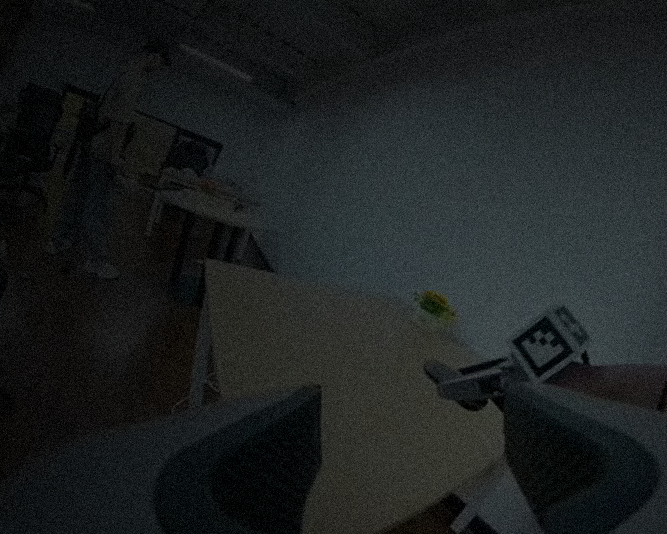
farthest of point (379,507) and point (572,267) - Point (572,267)
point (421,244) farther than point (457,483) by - 1141 millimetres
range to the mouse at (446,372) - 355 millimetres
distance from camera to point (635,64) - 555 millimetres
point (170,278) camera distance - 2524 millimetres
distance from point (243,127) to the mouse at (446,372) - 6569 millimetres
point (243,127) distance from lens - 5718 millimetres
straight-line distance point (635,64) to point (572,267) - 1029 millimetres
